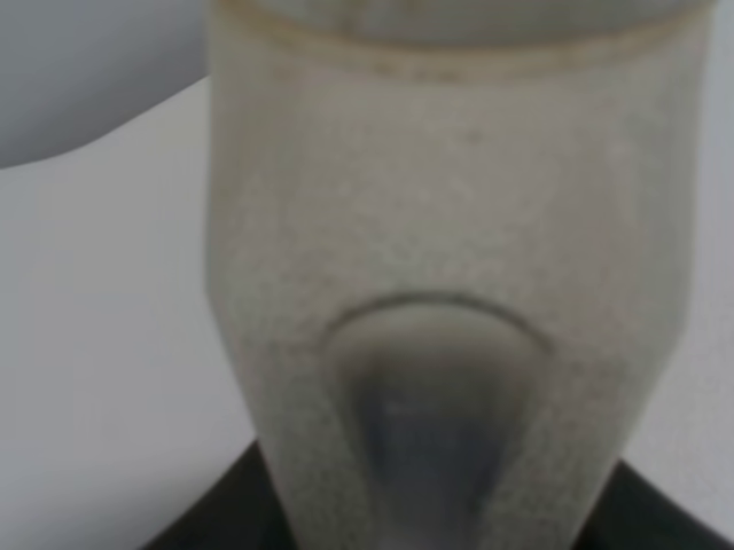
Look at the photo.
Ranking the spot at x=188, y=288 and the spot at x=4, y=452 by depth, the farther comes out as the spot at x=188, y=288.
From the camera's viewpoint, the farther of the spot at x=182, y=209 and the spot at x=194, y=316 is the spot at x=182, y=209.
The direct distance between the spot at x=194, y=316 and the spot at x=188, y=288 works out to 11 mm.
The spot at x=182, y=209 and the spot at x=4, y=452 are 86 mm apart.
